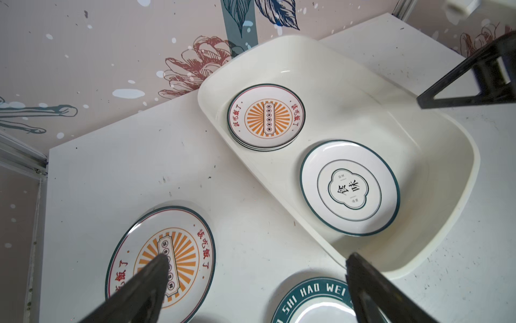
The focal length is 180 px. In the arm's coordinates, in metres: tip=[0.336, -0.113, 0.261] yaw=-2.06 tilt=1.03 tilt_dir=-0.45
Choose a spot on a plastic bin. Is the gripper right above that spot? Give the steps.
Plastic bin: pixel (405, 117)
Where the gripper would land: (262, 274)
Gap right in the image ≈ 0.296 m
Gap up in the image ≈ 0.251 m
Image right, in the arm's axes = (cos(yaw), sin(yaw)) = (cos(-2.06), sin(-2.06)) = (-0.470, -0.883)
Image up, in the arm's axes = (-sin(yaw), cos(yaw)) = (0.883, -0.470)
Move = gap right × image right + gap up × image up = 0.296 × (-0.470, -0.883) + 0.251 × (0.883, -0.470) = (0.083, -0.379) m
New position = tip + move = (0.336, -0.113) + (0.083, -0.379) = (0.419, -0.492) m
Distance to move = √(0.083² + (-0.379)²) = 0.388 m
Lined up (within 0.02 m)? 0.388 ≥ 0.02, so no
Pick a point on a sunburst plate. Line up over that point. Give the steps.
Sunburst plate: pixel (178, 231)
Where the gripper would land: (262, 274)
Gap right in the image ≈ -0.155 m
Gap up in the image ≈ 0.065 m
Image right, in the arm's axes = (cos(yaw), sin(yaw)) = (cos(-2.06), sin(-2.06)) = (-0.470, -0.883)
Image up, in the arm's axes = (-sin(yaw), cos(yaw)) = (0.883, -0.470)
Move = gap right × image right + gap up × image up = -0.155 × (-0.470, -0.883) + 0.065 × (0.883, -0.470) = (0.130, 0.106) m
New position = tip + move = (0.336, -0.113) + (0.130, 0.106) = (0.466, -0.007) m
Distance to move = √(0.130² + 0.106²) = 0.168 m
Already lined up (within 0.02 m)? 0.168 ≥ 0.02, so no
